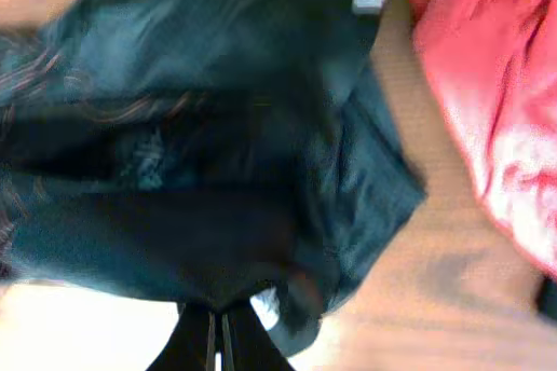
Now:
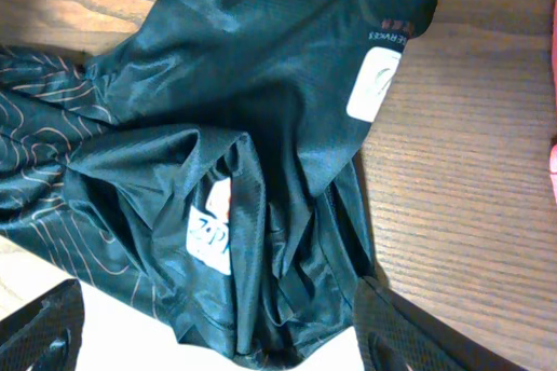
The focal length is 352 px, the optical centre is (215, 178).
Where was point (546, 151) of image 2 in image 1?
[411, 36]
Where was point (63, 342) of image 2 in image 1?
on the gripper
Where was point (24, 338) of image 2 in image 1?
on the gripper
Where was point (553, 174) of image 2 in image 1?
[420, 53]
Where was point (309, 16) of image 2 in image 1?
out of view
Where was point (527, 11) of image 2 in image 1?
out of view
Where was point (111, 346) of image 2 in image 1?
[61, 349]
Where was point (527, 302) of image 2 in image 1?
[427, 176]
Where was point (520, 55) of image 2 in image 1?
out of view
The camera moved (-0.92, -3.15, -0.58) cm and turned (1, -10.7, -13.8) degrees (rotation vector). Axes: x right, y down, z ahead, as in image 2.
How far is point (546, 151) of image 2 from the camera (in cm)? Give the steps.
Match in image 1: (411, 36)
Lens distortion: small
Without the rotation = (411, 36) rotated by (-1, 10.7, 13.8) degrees = (540, 89)
Parallax in y = 89 - 151 = -62 px
Pixels from centre = 89 - 178 = -89 px
Depth = (focal length · move down - pixels from centre · move ahead) / parallax = (352 · (-3.15) - (-89) · (-0.58)) / (-62) = (-1108.8 - 51.62) / (-62) = -1160.42 / (-62) = 18.7 cm
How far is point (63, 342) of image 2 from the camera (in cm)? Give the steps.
Match in image 1: it moves with the camera, so can't triangulate
Depth by eye ≈ 8.5 cm
